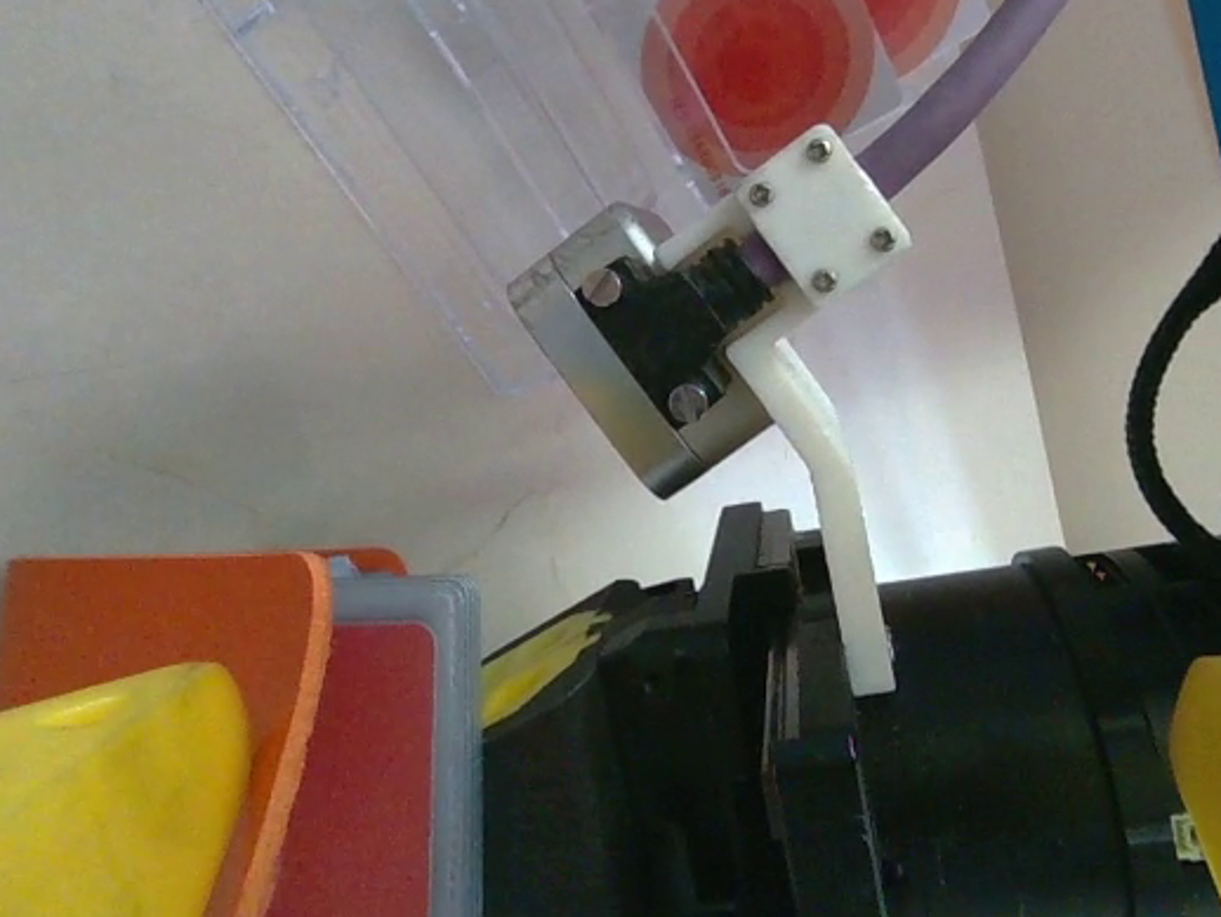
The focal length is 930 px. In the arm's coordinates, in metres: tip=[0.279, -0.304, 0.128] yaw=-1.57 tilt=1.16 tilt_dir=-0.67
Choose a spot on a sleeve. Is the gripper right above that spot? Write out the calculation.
Sleeve: at (373, 755)
Spot straight below the gripper: (164, 709)
Gap right in the image: about -0.009 m (measured parallel to the ground, though from here the point appears right of the landing spot)
Gap up in the image: about -0.005 m
Image right, in the arm's axes = (cos(yaw), sin(yaw)) = (cos(-1.57), sin(-1.57)) = (0.001, -1.000)
Image up, in the arm's axes = (-sin(yaw), cos(yaw)) = (1.000, 0.001)
Move = gap right * image right + gap up * image up = -0.009 * (0.001, -1.000) + (-0.005) * (1.000, 0.001) = (-0.005, 0.009) m
Target = tip + move = (0.279, -0.304) + (-0.005, 0.009) = (0.274, -0.295) m
Length of the move = sqrt((-0.005)^2 + 0.009^2) = 0.010 m
Lined up (within 0.02 m)? 0.010 < 0.02, so yes
